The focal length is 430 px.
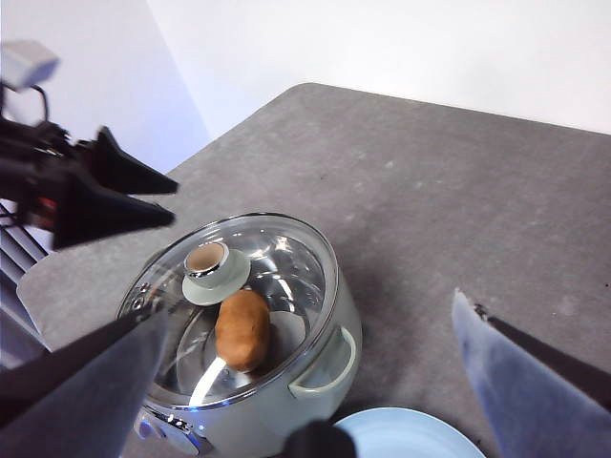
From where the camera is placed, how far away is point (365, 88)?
0.97 meters

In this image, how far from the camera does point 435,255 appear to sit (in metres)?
0.58

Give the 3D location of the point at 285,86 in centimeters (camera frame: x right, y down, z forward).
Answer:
(-7.3, -38.2, 116.3)

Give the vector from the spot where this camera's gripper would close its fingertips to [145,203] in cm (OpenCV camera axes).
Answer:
(-14.0, -4.6, 22.6)

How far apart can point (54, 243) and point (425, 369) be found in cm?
37.8

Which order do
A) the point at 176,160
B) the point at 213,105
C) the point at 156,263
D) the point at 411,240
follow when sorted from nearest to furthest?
the point at 156,263 → the point at 411,240 → the point at 213,105 → the point at 176,160

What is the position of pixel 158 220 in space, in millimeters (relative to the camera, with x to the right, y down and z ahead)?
(-132, -6, 369)

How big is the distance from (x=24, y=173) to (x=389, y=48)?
72.5 centimetres

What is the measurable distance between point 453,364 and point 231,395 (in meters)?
0.46

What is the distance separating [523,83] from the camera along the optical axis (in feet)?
2.34

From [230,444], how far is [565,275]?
0.55 meters

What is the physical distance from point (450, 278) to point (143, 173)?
0.38m

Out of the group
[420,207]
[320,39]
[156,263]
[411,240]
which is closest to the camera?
[156,263]

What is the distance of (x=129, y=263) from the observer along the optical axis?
28.91 inches

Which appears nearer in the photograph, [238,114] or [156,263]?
[156,263]

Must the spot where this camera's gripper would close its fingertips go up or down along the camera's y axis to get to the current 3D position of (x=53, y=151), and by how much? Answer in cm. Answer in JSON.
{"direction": "up", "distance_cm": 8.5}

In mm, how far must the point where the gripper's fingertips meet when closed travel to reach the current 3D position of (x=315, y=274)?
353

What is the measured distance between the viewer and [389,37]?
33.04 inches

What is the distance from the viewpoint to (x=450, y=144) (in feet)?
2.46

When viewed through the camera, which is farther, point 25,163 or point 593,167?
point 593,167

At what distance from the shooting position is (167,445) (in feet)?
0.17

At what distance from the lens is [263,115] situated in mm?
1004

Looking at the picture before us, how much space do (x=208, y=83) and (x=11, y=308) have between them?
3.270 ft

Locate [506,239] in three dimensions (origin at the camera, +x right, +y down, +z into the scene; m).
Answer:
(0.255, 0.016, 0.569)

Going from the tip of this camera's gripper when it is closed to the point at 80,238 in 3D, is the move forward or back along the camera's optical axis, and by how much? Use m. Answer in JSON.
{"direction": "forward", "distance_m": 0.201}

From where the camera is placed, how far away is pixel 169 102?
154.5 cm

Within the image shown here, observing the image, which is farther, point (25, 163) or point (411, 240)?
point (411, 240)
